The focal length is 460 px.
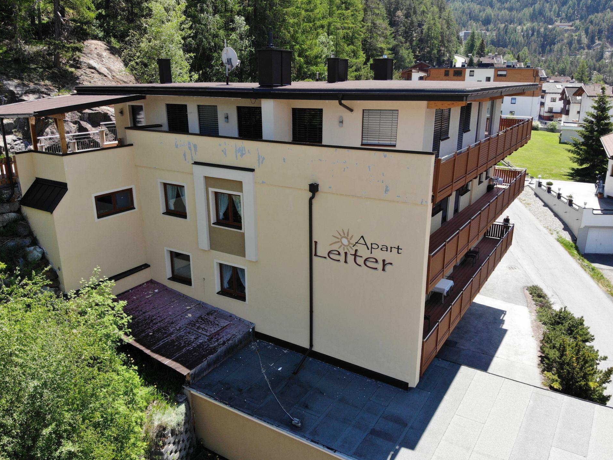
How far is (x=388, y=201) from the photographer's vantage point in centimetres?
1235

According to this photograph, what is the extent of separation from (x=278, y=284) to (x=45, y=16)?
3383 cm

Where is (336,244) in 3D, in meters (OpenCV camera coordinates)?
(0.88, 0.42, 13.65)

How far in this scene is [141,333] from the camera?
51.6 feet

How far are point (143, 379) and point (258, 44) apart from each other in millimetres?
45000

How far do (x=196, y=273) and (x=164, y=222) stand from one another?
90.0 inches

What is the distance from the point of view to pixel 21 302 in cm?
1117

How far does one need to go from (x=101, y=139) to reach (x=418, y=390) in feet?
50.5

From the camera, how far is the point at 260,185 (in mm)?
14507

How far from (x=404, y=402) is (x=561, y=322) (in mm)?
11069

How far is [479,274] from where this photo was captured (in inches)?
664

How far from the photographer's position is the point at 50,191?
15863 millimetres

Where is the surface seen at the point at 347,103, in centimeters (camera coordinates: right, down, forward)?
(131, -402, 1448)

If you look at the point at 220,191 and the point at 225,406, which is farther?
the point at 220,191

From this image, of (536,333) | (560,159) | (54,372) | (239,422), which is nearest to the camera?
(54,372)

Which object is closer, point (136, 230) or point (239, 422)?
point (239, 422)

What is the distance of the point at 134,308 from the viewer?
55.6ft

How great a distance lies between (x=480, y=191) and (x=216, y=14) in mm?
36023

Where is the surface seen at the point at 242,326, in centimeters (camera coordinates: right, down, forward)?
(-228, 343, 1632)

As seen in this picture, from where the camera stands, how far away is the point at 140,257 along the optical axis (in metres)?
18.3

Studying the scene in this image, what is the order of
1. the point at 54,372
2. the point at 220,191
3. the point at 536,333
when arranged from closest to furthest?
1. the point at 54,372
2. the point at 220,191
3. the point at 536,333

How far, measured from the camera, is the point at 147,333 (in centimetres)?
1573
